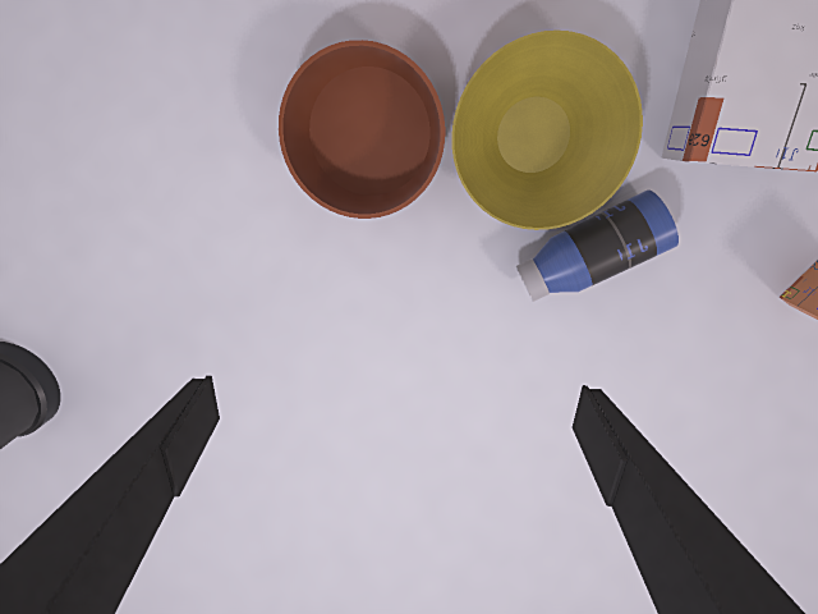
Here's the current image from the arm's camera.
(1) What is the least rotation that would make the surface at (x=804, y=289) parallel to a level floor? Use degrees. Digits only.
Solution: 90
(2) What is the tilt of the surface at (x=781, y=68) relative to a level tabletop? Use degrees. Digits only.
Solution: 0
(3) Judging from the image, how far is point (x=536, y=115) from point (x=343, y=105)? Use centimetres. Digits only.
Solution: 14
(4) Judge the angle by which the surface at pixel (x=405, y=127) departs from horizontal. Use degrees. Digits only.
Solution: 0
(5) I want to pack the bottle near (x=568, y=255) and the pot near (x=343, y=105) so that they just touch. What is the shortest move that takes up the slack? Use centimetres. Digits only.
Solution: 9
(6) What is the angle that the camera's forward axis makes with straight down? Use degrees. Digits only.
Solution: 21
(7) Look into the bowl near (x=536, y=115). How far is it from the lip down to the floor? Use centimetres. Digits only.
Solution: 4
